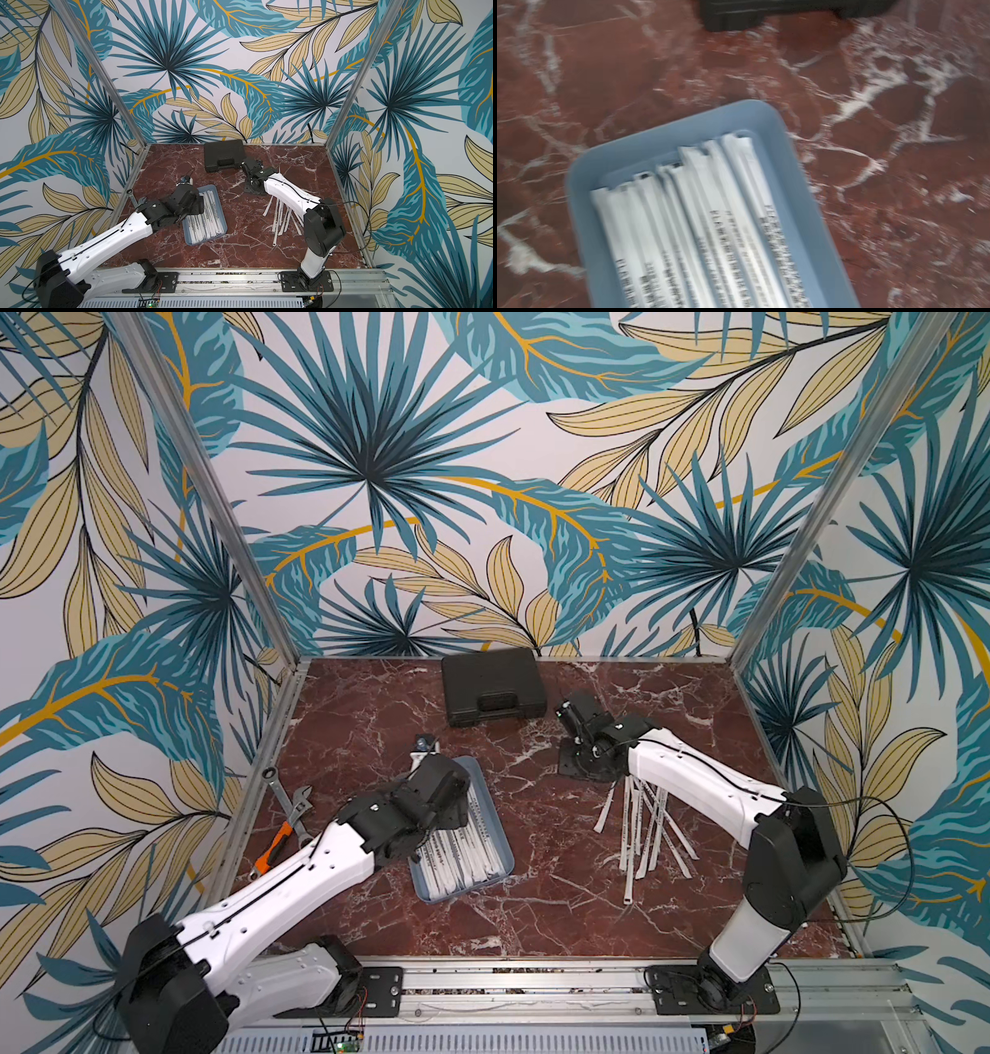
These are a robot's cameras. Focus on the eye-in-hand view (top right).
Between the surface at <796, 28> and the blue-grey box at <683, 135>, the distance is 0.19 meters.
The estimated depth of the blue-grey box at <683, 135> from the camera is 0.25 meters.
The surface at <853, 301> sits 0.21 meters from the camera.
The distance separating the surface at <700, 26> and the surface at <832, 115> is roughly 0.17 meters.
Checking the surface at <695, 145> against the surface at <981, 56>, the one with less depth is the surface at <695, 145>.
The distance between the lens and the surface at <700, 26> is 0.32 meters.
